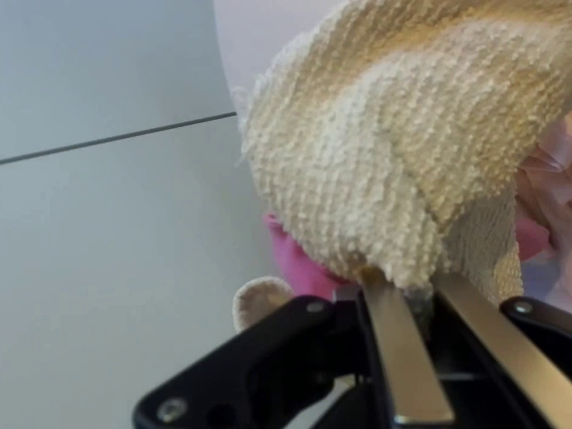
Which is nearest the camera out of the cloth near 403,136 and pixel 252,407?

pixel 252,407

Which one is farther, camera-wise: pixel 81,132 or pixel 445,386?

pixel 81,132

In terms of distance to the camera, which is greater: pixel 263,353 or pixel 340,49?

pixel 340,49

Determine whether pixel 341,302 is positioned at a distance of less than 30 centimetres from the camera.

yes

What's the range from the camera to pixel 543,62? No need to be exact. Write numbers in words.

thirteen centimetres

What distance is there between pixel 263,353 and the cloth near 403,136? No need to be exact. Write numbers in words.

seven centimetres

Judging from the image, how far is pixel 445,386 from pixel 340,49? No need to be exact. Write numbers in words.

ten centimetres

